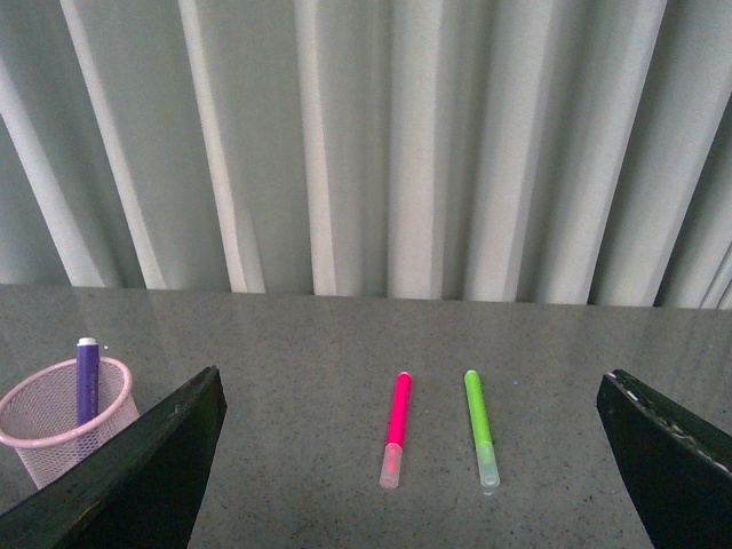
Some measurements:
To line up the gripper with the purple pen located at x=87, y=349, which way, left or right, should the purple pen located at x=87, y=349 be moved in the camera's view?
(1) left (2) right

2

If the image were flipped so that up becomes down, which side of the pink pen located at x=400, y=405 would the purple pen located at x=87, y=349 be on, left or right?
(1) right (2) left

2

